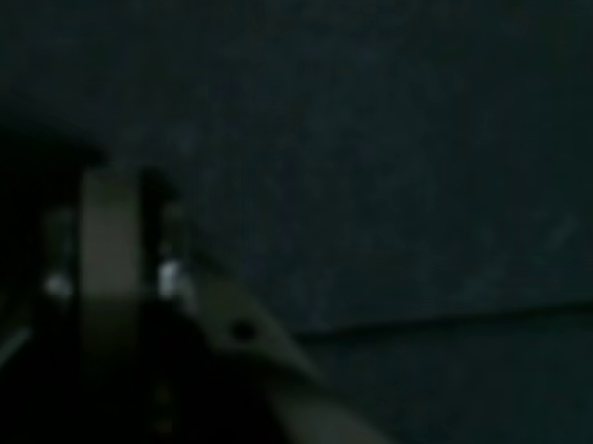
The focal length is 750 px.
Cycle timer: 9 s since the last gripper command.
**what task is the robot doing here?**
can't tell from this view

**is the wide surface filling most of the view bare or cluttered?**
bare, apart from the gripper

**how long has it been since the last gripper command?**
It has been 9 seconds since the last gripper command.

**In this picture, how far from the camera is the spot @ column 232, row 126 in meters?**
About 0.124m.

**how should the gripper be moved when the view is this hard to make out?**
slowly, with more light first

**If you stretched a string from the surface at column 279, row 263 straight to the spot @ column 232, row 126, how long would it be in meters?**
About 0.025m.

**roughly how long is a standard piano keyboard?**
A full 88-key piano keyboard is about 1.2 m long.

